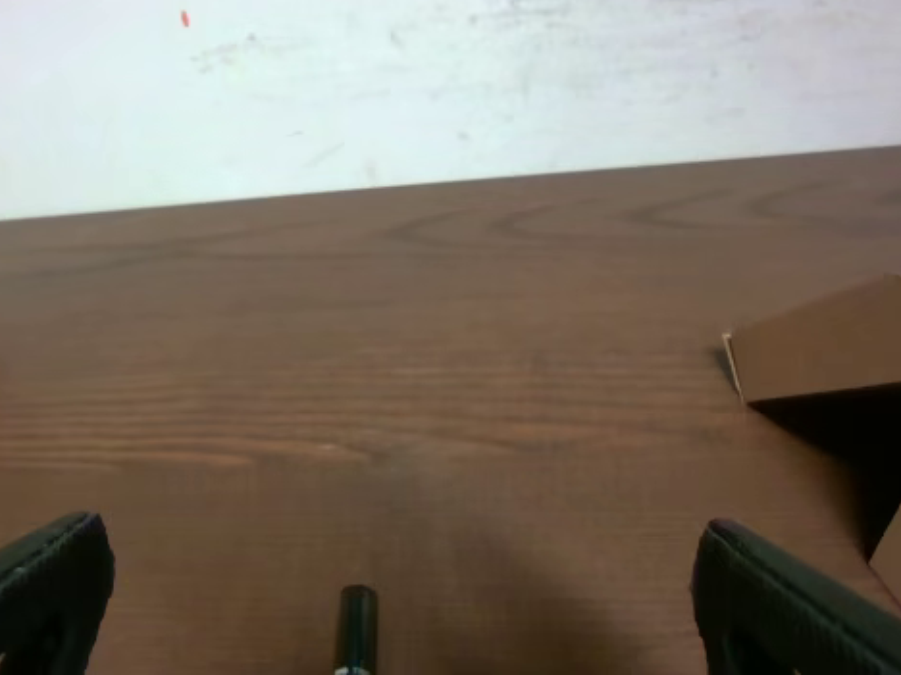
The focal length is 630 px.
Input: In this picture, the box at pixel [863, 339] is left of the gripper or right?
Output: right
Input: Question for the scene: gripper goes 6.4 centimetres ahead in its facing direction — is the box at pixel [863, 339] still beyond it?
Output: yes
